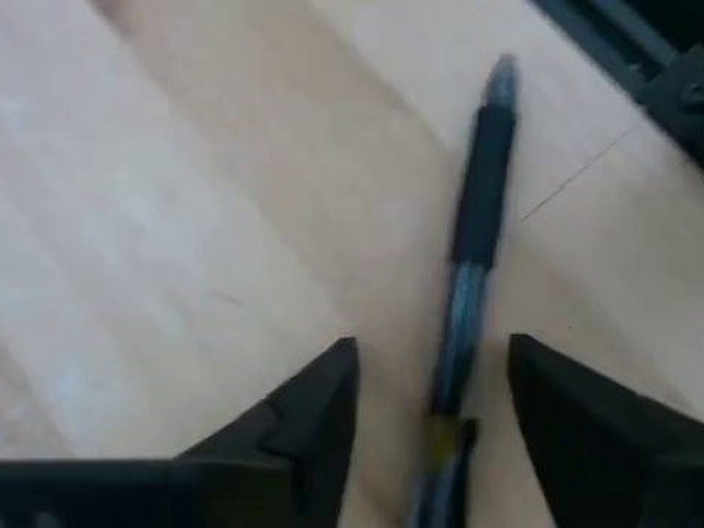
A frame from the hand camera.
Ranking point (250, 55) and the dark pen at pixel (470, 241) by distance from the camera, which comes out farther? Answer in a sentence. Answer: Ranking point (250, 55) and the dark pen at pixel (470, 241) by depth, the farther comes out as point (250, 55).
